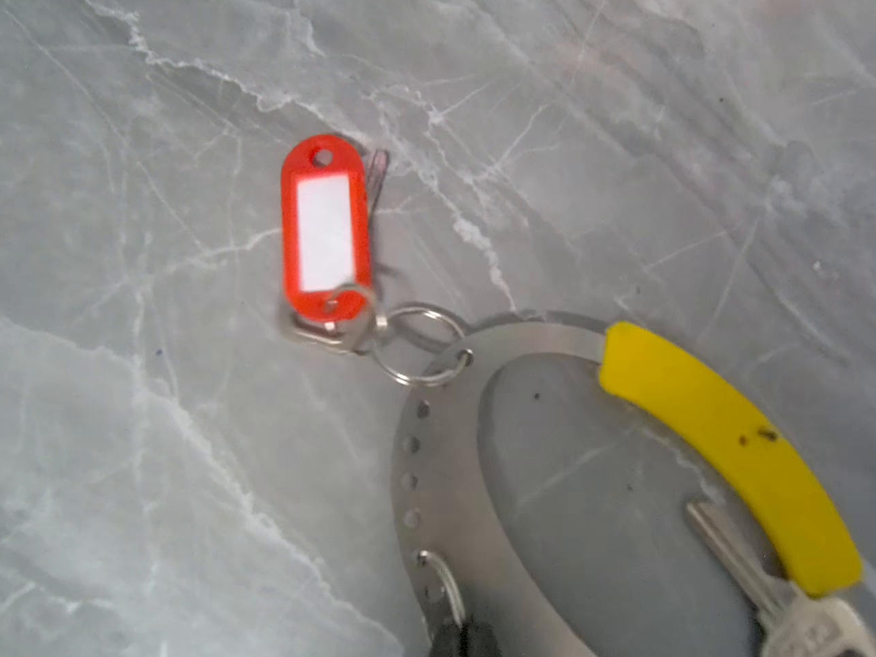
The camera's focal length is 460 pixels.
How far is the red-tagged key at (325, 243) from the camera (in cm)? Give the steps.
True span ≈ 4.9 cm
Endpoints: (323, 135), (328, 321)
Span in the image = √((328 - 323)² + (321 - 135)²) = 186 px
Distance = focal length · true span / span in the image = 460 · 4.9 / 186 = 12.1 cm
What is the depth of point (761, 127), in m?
0.13
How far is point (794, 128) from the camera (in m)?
0.14
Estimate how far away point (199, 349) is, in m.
0.12
